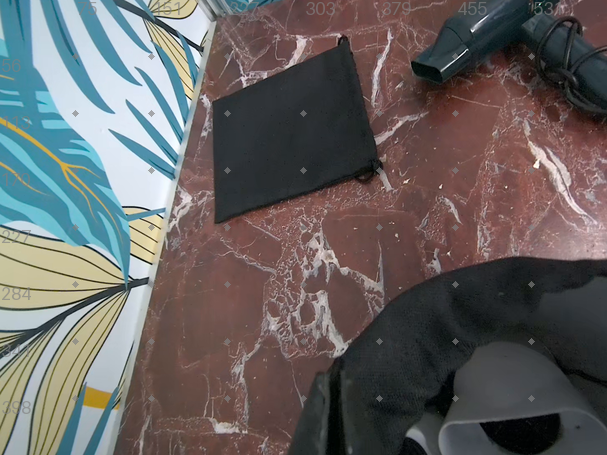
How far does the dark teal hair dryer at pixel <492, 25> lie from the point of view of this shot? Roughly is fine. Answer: approx. 0.29 m
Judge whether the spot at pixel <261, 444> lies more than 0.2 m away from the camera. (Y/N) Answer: Y
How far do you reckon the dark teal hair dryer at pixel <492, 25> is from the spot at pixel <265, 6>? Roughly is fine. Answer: approx. 0.41 m
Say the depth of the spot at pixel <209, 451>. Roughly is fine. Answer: approx. 0.34 m
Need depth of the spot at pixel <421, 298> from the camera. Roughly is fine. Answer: approx. 0.12 m
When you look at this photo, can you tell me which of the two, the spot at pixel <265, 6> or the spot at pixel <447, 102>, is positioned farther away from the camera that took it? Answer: the spot at pixel <265, 6>
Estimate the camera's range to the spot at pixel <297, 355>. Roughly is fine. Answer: approx. 0.33 m
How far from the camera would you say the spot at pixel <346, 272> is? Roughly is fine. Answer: approx. 0.33 m
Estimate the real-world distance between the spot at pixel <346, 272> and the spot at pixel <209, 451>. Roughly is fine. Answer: approx. 0.25 m
